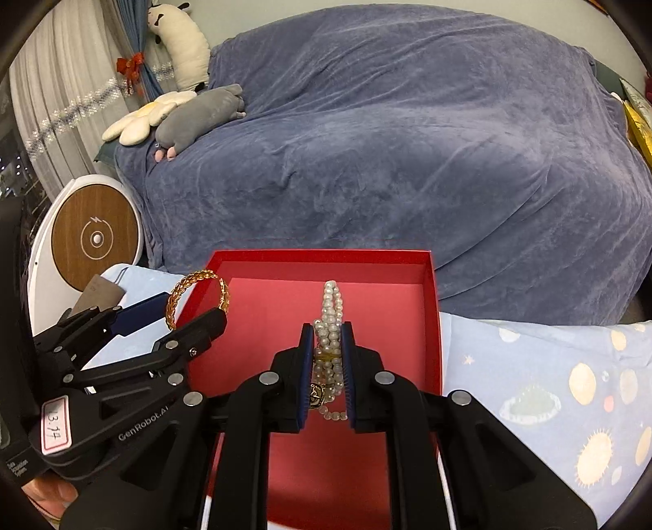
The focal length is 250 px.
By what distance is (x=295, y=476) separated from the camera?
5.85 inches

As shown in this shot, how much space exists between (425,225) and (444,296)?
212 millimetres

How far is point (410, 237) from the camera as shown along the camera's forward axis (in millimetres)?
609

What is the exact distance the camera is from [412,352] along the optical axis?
8.11 inches

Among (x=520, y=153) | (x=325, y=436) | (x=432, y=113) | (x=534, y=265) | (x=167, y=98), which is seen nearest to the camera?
(x=325, y=436)

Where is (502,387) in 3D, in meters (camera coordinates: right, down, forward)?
(0.155, 0.108, 0.161)

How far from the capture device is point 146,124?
0.76m

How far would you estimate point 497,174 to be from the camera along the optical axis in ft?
1.49

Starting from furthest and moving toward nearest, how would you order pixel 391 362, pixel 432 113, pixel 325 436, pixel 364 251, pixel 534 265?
pixel 432 113 → pixel 534 265 → pixel 364 251 → pixel 391 362 → pixel 325 436

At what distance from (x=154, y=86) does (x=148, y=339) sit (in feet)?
5.21

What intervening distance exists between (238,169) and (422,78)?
27.57 inches

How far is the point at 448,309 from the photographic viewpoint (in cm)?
64.9

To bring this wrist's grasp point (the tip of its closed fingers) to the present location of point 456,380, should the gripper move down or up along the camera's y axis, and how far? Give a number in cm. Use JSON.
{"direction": "down", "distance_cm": 6.3}

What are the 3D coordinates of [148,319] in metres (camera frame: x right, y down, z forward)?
(-0.131, 0.040, 0.148)

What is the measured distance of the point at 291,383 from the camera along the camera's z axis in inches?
3.04

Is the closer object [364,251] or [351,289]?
[364,251]

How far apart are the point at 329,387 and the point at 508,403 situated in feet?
0.56

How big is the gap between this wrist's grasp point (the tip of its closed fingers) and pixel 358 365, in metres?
0.04

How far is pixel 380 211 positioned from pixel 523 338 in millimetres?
475

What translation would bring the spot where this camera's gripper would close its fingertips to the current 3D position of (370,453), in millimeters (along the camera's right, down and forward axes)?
(34, 112, 26)

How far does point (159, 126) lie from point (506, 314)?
4.665ft

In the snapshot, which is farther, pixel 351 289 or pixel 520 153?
pixel 520 153

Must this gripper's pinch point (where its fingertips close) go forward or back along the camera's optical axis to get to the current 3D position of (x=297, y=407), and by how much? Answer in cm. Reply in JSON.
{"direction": "back", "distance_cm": 6.1}

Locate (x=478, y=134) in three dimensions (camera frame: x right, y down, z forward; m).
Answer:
(0.384, -0.328, 0.486)

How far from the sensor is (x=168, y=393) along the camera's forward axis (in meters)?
0.07

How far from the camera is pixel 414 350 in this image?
20.8cm
